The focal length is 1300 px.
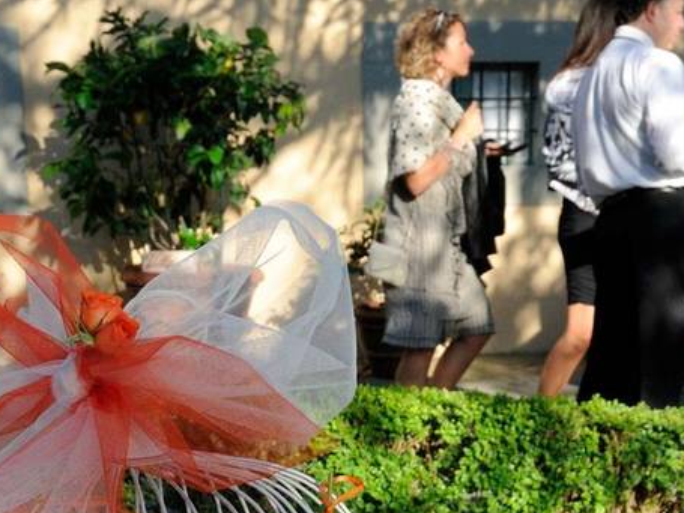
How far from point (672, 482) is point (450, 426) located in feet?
2.66

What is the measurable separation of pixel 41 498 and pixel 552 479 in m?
3.06

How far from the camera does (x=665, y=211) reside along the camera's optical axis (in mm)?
4823

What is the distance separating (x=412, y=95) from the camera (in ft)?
17.9

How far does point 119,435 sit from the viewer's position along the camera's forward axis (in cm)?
200

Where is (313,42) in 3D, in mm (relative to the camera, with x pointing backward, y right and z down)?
(-8264, -184, -1351)

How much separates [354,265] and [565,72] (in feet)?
9.40

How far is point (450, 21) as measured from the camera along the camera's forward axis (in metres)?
5.48

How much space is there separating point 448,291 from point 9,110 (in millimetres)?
3592

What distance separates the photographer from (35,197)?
800 centimetres

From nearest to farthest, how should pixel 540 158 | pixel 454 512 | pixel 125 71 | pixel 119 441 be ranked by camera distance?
1. pixel 119 441
2. pixel 454 512
3. pixel 125 71
4. pixel 540 158

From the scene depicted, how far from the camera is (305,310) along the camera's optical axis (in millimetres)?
2145

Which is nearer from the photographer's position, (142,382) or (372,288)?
(142,382)

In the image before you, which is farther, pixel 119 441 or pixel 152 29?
pixel 152 29

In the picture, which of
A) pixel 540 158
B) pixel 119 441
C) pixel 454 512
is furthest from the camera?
pixel 540 158

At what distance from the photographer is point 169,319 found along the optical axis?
6.92 feet

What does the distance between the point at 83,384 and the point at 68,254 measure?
32 centimetres

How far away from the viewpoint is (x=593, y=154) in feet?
16.2

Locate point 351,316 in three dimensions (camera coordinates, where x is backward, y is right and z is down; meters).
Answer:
(-2.18, 0.01, 0.10)

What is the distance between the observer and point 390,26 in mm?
8326

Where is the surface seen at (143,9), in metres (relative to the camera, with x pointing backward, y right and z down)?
(-8.04, -1.23, -1.53)

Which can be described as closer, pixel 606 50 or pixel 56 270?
pixel 56 270

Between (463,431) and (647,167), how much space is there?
1.18 meters
